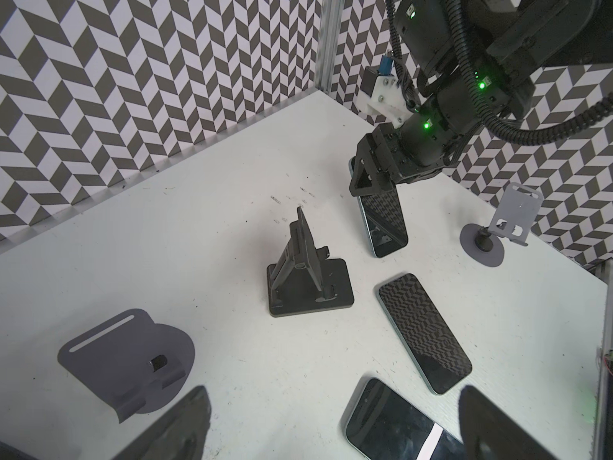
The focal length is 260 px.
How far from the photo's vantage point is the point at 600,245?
45.0cm

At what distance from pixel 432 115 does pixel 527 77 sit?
0.253 ft

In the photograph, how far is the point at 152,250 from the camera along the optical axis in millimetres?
369

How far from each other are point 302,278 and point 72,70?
352mm

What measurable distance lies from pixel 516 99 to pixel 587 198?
1.335 ft

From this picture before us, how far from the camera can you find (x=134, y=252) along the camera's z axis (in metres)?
0.365

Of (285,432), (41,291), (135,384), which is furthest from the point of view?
(41,291)

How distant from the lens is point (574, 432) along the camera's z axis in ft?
0.907

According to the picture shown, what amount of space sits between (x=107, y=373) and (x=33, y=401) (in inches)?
4.82

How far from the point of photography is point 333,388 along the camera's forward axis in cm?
28.9

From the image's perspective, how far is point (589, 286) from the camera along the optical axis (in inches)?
16.00

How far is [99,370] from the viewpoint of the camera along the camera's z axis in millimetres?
213

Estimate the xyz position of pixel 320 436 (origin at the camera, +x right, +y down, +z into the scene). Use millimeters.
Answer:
(15, 209, 262)

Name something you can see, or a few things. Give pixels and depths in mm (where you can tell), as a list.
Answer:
- stand [307, 274]
- phone [382, 222]: 376 mm

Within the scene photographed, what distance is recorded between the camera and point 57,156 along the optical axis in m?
0.369

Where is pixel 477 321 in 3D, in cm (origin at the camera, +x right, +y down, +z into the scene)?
(25.4, 12.7, 35.1)

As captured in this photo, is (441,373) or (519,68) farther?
(441,373)

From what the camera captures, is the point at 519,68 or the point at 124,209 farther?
the point at 124,209
